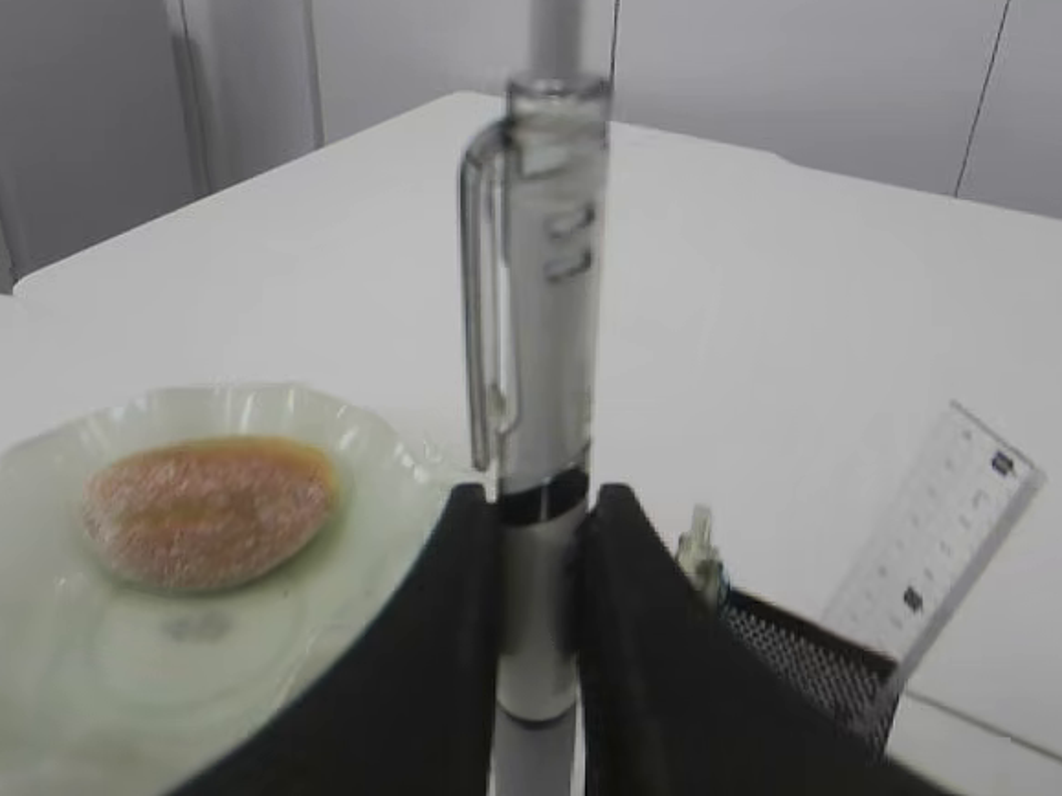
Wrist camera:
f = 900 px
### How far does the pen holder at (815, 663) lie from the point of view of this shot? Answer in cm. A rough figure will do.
29 cm

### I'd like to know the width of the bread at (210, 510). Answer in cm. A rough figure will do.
7 cm

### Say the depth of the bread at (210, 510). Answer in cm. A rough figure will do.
42 cm

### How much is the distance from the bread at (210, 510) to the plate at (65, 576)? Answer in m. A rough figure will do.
0.08 m

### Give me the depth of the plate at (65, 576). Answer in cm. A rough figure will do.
43 cm

